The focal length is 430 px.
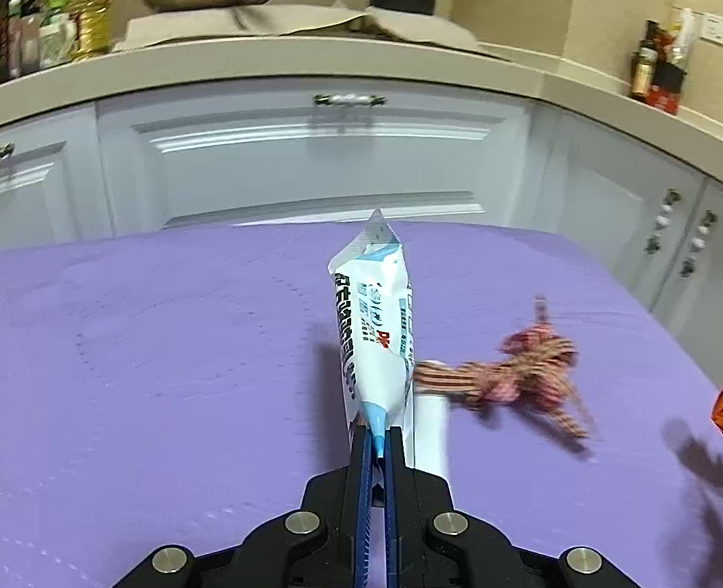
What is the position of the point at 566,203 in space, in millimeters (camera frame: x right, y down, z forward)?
(409, -192, 779)

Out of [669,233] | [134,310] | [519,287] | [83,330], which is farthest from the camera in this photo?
[669,233]

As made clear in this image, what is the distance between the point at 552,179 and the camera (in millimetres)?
798

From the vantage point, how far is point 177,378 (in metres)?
0.226

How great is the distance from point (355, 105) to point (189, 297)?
482 mm

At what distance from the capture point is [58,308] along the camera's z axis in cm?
27.1

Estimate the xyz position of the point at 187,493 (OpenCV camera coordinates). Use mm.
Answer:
(-81, 89, 167)

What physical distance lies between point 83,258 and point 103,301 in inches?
3.43

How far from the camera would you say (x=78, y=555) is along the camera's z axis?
0.426 feet

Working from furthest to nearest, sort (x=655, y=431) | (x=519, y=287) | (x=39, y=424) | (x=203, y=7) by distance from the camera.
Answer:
1. (x=203, y=7)
2. (x=519, y=287)
3. (x=655, y=431)
4. (x=39, y=424)

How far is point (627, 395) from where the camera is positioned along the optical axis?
23.7 cm

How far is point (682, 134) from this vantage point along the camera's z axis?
1.583 ft

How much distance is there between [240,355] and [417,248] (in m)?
0.191

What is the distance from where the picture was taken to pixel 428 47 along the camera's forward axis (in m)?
0.630

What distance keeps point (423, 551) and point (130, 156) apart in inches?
26.39

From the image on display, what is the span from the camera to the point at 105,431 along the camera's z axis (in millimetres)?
189

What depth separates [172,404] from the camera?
21.0 centimetres

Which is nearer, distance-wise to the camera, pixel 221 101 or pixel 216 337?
pixel 216 337

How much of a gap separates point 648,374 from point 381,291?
0.225 m

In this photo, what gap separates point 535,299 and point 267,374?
214 mm

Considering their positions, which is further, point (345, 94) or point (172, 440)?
point (345, 94)

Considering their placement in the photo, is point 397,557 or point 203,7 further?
point 203,7

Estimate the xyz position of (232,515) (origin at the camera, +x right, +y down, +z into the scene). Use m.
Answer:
(-0.058, 0.095, 0.161)
